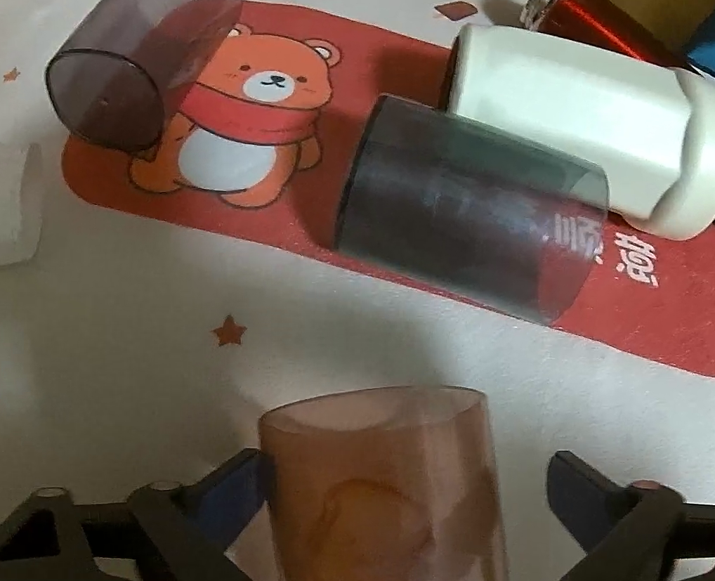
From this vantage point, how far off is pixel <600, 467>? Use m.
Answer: 0.189 metres.
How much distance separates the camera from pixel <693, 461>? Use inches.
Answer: Its depth is about 7.7 inches.
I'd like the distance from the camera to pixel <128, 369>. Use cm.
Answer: 17.8 centimetres or so.
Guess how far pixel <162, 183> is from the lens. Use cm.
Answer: Roughly 21.8 centimetres.
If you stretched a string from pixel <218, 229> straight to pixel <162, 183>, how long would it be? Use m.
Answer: About 0.037 metres.
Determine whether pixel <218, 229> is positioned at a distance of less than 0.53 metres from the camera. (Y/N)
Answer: Y
